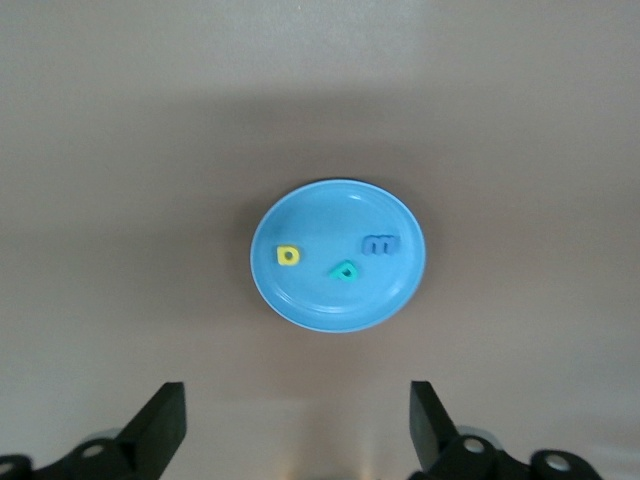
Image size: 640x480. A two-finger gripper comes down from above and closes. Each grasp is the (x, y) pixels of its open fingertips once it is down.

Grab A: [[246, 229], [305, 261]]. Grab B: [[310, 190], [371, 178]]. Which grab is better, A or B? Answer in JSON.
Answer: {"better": "A", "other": "too_narrow"}

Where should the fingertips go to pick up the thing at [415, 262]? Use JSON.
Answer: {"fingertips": [[243, 250], [310, 253]]}

